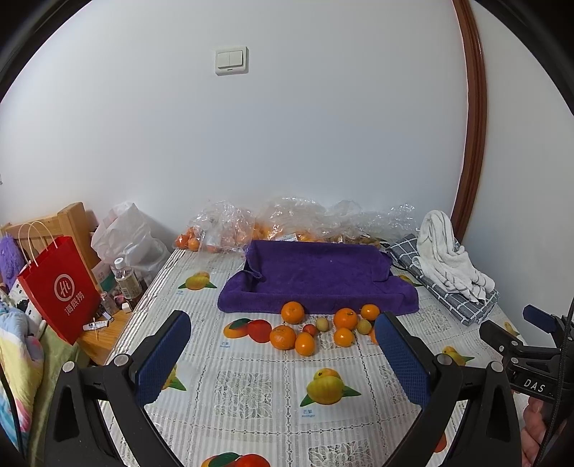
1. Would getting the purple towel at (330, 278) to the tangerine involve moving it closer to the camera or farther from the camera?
Closer.
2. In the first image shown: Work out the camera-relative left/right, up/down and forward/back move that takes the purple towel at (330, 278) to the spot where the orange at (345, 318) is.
Right by 0.0 centimetres, down by 5.1 centimetres, back by 14.2 centimetres.
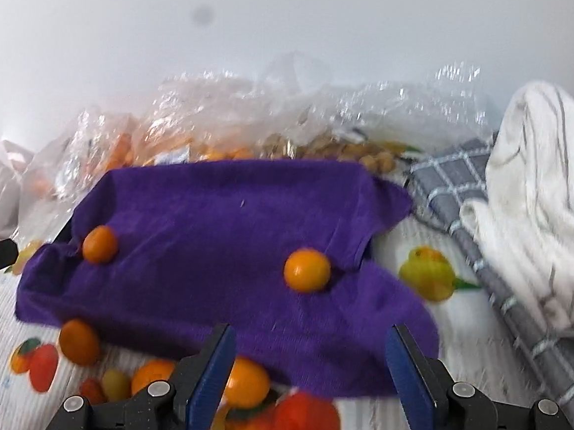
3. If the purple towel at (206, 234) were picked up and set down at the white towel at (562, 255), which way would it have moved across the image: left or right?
Right.
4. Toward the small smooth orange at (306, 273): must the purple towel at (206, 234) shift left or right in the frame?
Right.
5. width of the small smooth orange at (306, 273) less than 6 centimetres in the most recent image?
Yes.
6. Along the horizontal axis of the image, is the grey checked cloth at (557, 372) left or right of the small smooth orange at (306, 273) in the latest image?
Right.
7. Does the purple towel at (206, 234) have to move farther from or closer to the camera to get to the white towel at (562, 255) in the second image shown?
Closer.
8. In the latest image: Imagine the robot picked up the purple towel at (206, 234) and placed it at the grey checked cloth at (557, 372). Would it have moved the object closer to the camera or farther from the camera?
Closer.
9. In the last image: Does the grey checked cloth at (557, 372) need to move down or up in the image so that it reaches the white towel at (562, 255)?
Up.
